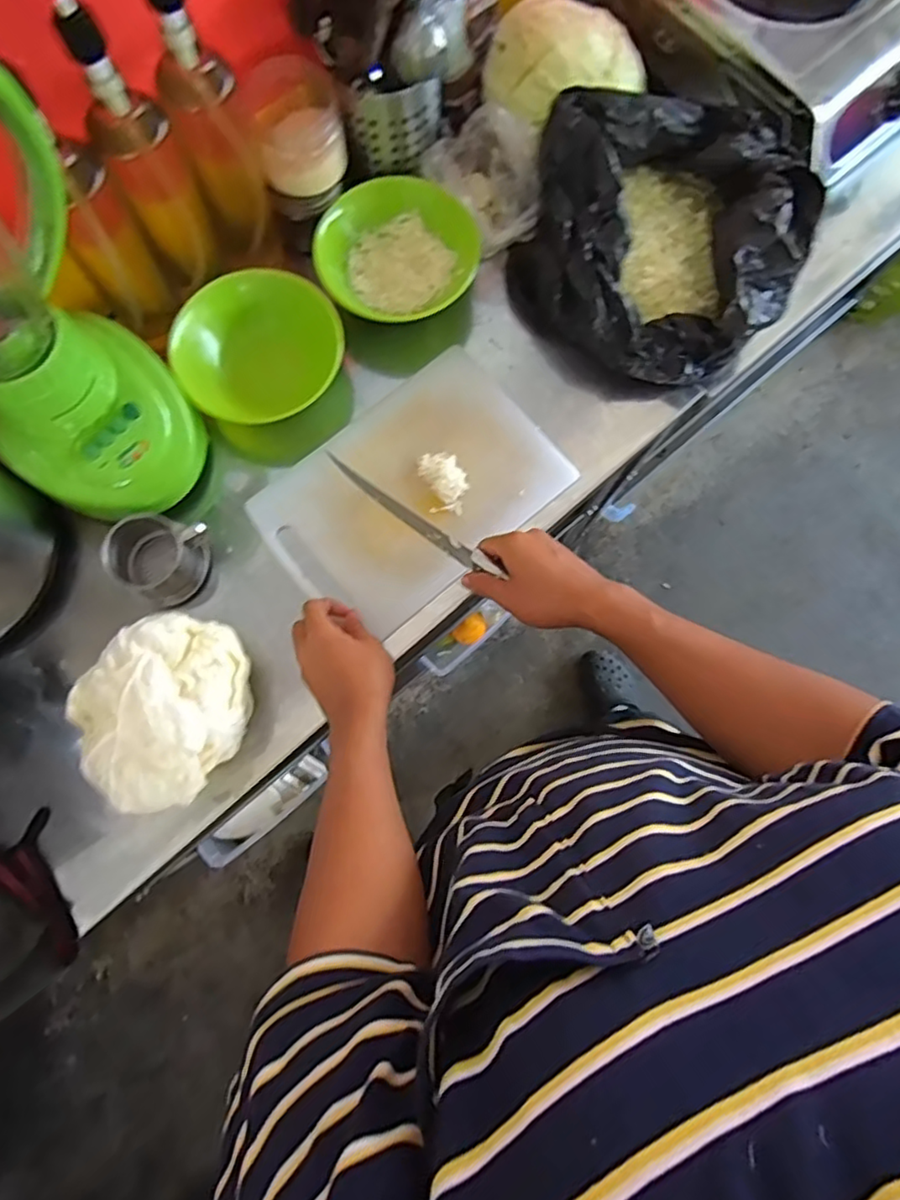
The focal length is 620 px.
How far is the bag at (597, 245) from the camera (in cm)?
66.0
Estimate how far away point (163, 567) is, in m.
0.599
